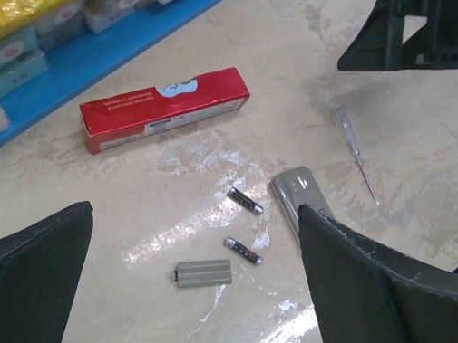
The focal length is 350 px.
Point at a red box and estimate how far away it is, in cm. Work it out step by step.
Pixel: (126, 118)
Opposite edges: (85, 129), (248, 90)
Span in the image = √((248 − 85)² + (129 − 90)²) = 168 px
Real span ≈ 18.3 cm
Distance = focal length × real span ÷ span in the image = 350 × 18.3 ÷ 168 = 38.1 cm
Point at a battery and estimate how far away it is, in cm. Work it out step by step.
Pixel: (230, 242)
Opposite edges: (225, 239), (260, 262)
Span in the image = √((260 − 225)² + (262 − 239)²) = 42 px
Real span ≈ 4.4 cm
Distance = focal length × real span ÷ span in the image = 350 × 4.4 ÷ 42 = 36.7 cm
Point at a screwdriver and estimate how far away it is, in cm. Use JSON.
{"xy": [341, 114], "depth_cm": 47.4}
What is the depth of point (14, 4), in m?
0.263
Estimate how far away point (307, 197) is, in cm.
39.2
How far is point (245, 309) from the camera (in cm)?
34.8
